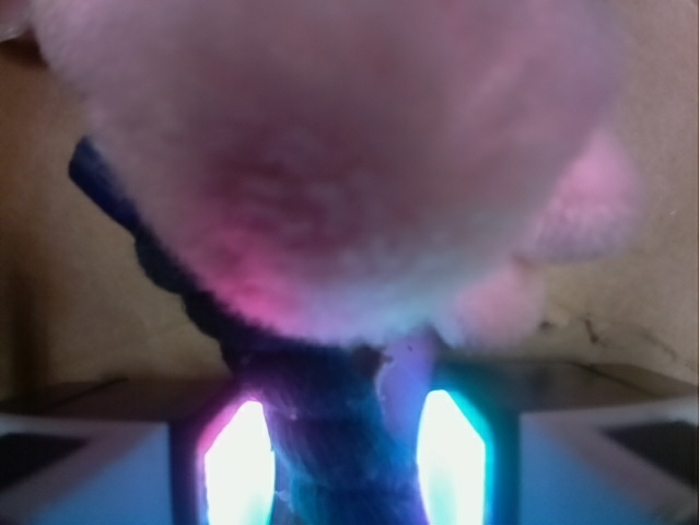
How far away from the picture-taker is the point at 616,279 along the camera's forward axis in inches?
1.87

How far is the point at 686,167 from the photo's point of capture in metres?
0.04

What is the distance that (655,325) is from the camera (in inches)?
1.81

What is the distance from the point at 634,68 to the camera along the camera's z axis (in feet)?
0.14

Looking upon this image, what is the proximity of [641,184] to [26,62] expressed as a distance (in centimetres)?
8.5

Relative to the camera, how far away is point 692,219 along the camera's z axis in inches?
1.70

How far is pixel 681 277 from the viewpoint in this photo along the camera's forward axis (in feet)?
0.14

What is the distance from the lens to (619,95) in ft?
0.14

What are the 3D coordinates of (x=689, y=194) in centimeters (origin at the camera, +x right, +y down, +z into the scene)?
(4.7, -1.0, 4.3)

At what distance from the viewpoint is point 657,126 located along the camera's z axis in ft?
0.14

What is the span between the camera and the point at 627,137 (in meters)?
0.04

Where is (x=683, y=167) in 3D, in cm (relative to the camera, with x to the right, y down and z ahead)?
(4.6, -1.3, 4.2)

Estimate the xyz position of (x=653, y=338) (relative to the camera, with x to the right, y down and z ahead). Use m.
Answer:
(0.045, 0.010, 0.047)
